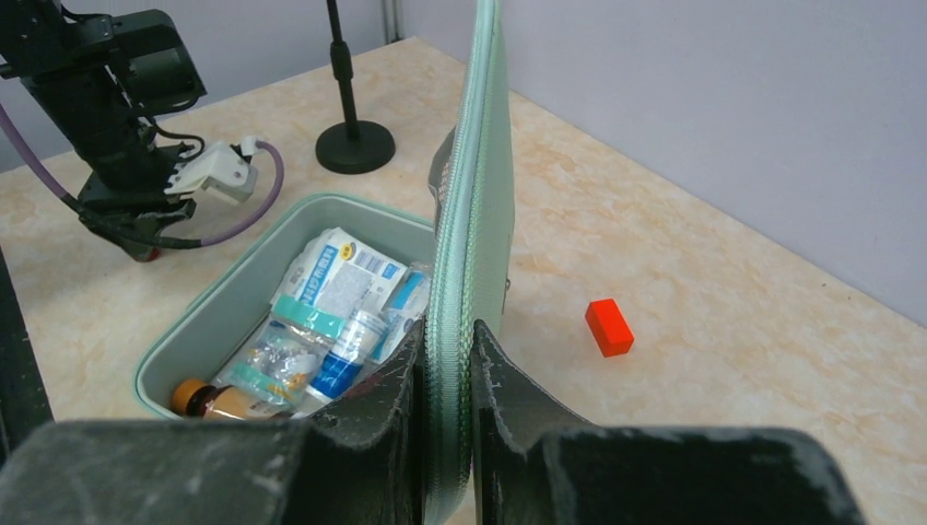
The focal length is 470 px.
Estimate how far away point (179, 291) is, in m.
0.495
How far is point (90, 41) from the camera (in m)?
0.360
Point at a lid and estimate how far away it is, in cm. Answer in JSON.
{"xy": [191, 385], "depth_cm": 37.7}
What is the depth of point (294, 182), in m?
0.619
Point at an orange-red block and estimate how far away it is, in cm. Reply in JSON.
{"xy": [607, 322], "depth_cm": 45.5}
